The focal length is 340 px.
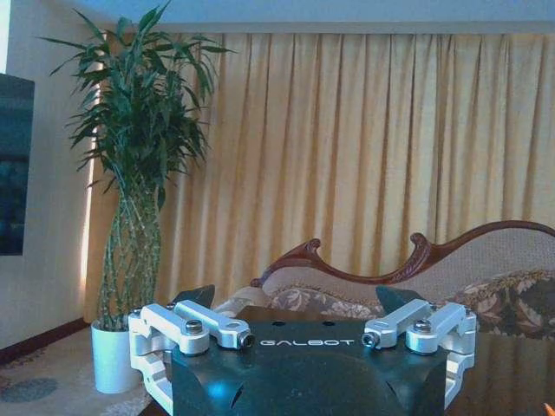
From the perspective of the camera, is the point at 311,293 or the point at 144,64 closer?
the point at 311,293

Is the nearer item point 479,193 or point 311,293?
point 311,293

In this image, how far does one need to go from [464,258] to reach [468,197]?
761 millimetres

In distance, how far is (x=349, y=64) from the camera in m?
2.434

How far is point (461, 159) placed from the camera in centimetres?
233.8

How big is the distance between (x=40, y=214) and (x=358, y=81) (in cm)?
234.8

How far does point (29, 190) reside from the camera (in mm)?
2146

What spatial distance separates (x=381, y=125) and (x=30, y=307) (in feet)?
8.700

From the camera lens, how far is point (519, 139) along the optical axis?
7.507 feet

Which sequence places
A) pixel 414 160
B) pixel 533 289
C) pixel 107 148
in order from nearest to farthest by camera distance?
1. pixel 533 289
2. pixel 107 148
3. pixel 414 160

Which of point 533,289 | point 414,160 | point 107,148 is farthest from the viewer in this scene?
point 414,160

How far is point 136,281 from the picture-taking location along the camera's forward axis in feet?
6.656

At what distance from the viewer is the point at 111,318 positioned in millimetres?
1946

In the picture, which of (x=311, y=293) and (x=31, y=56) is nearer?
(x=311, y=293)

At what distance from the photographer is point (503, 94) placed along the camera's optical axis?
90.85 inches

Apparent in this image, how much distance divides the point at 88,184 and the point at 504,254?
2.807 meters

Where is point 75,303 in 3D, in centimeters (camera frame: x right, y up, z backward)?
(-155.2, -69.5, -258.6)

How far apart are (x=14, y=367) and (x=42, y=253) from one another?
2.292ft

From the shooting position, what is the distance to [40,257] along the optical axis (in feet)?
7.423

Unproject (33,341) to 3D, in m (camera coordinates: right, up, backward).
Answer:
(-1.613, -0.845, -2.229)

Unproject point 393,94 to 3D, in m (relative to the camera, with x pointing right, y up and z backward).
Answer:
(0.803, 0.833, -2.381)

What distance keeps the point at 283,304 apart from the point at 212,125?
1535 mm

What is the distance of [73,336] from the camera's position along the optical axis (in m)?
2.475
